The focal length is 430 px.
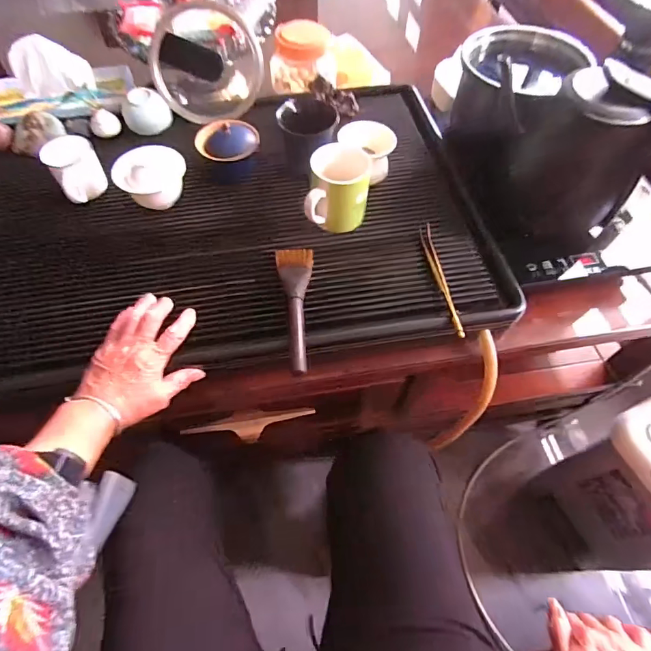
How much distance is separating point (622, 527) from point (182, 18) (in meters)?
1.03

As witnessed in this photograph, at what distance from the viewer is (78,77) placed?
688mm

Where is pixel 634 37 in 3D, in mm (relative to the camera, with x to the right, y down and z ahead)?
(360, -340, 514)

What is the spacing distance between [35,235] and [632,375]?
41.91 inches

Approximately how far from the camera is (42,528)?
0.27 m

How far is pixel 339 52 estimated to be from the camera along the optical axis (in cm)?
75.6

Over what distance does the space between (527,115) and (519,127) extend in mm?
16

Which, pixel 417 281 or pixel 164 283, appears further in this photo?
pixel 164 283

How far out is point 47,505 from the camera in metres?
0.28

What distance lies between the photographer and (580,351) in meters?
0.81

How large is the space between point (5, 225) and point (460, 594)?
40.50 inches

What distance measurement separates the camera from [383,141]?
1.942 ft

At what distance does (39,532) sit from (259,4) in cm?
83.0

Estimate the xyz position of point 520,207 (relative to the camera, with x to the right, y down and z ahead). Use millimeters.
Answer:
(247, -154, 564)

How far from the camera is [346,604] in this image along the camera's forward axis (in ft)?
1.70

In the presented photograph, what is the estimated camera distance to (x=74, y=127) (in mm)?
645

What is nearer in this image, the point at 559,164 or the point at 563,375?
the point at 559,164

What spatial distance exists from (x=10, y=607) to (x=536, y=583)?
0.89m

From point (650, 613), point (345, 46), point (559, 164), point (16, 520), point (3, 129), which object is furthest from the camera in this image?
point (650, 613)

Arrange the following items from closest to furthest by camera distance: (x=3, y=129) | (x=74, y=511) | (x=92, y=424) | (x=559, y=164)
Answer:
(x=74, y=511) → (x=92, y=424) → (x=559, y=164) → (x=3, y=129)

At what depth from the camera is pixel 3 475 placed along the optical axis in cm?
29.0

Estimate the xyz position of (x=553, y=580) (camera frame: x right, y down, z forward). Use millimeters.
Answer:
(414, 464, 845)

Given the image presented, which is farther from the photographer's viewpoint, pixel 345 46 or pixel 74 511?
pixel 345 46
